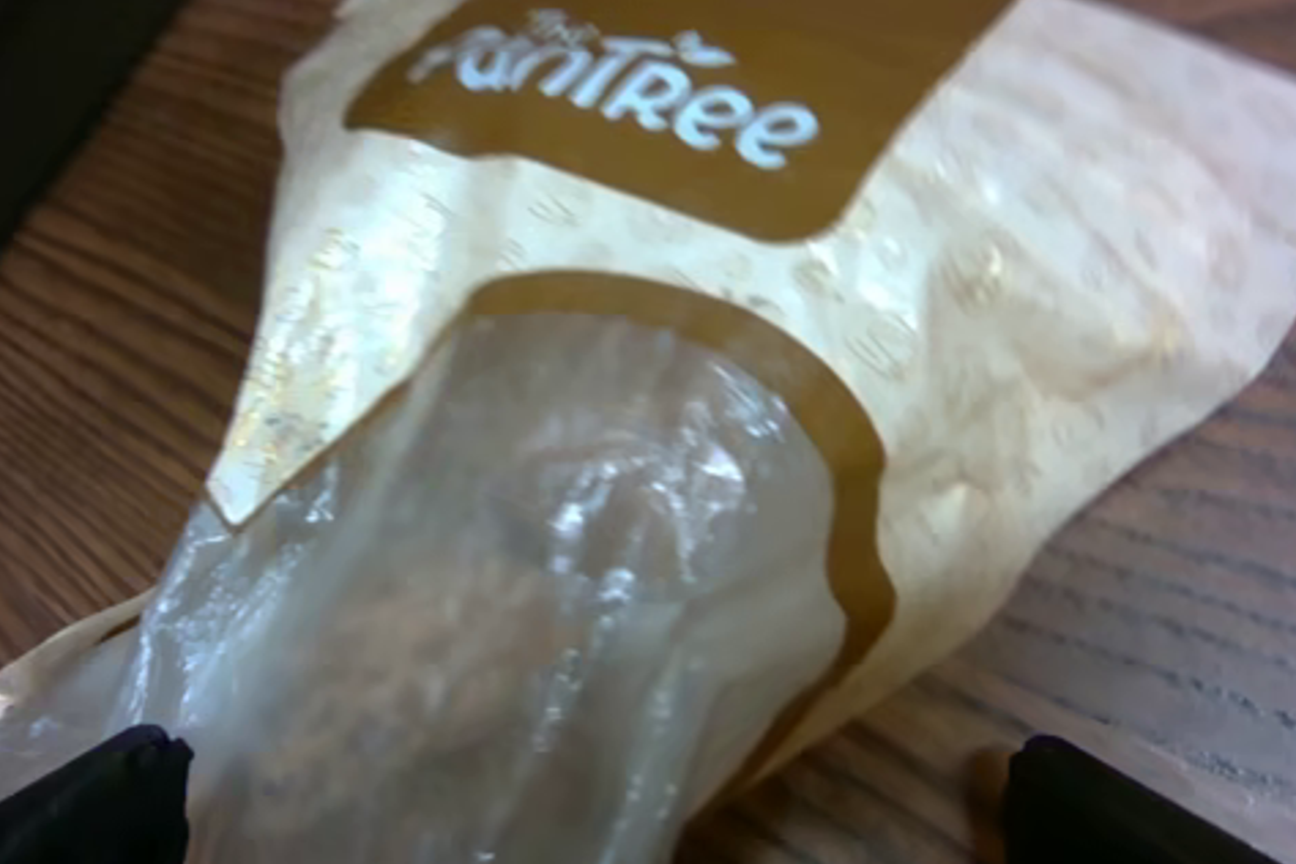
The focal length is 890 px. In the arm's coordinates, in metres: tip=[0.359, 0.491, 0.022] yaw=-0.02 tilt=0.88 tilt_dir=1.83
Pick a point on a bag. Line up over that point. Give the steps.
Bag: pixel (654, 430)
Going straight down, the gripper lands at: (616, 778)
Error right in the picture ≈ 0.009 m
Error up in the picture ≈ 0.031 m
Picture right, in the arm's axes = (cos(yaw), sin(yaw)) = (cos(-0.02), sin(-0.02)) = (1.000, -0.020)
Picture up, in the arm's axes = (-sin(yaw), cos(yaw)) = (0.020, 1.000)
Move = error right * picture right + error up * picture up = 0.009 * (1.000, -0.020) + 0.031 * (0.020, 1.000) = (0.010, 0.031) m
Target = tip + move = (0.359, 0.491) + (0.010, 0.031) = (0.369, 0.522) m
Length of the move = sqrt(0.010^2 + 0.031^2) = 0.033 m
Lined up before the move (within 0.02 m)? 0.033 >= 0.02, so no
